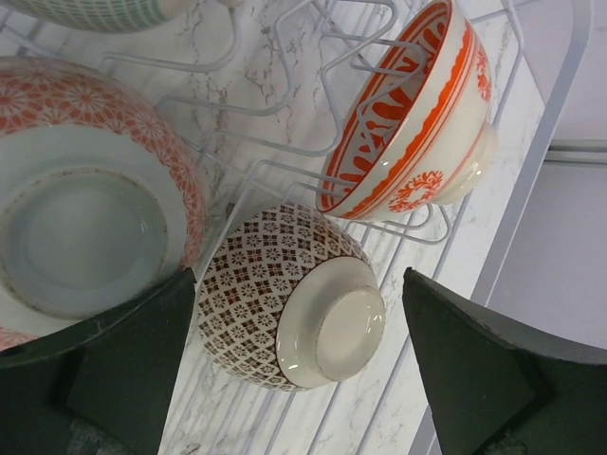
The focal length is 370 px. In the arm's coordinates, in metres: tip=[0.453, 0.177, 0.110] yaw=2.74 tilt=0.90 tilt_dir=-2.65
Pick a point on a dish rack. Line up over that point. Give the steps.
Dish rack: at (220, 414)
Spot straight below the gripper: (223, 248)
Error right in the image ≈ 0.009 m
Error up in the image ≈ -0.129 m
Image right, in the arm's axes = (cos(yaw), sin(yaw)) = (cos(2.74), sin(2.74)) = (-0.920, 0.391)
Image up, in the arm's axes = (-sin(yaw), cos(yaw)) = (-0.391, -0.920)
Move = error right × image right + error up × image up = 0.009 × (-0.920, 0.391) + (-0.129) × (-0.391, -0.920) = (0.042, 0.122) m
Goal = tip + move = (0.453, 0.177) + (0.042, 0.122) = (0.495, 0.299) m
Distance to move = √(0.042² + 0.122²) = 0.129 m
Lined up before the move (within 0.02 m)? 0.129 ≥ 0.02, so no
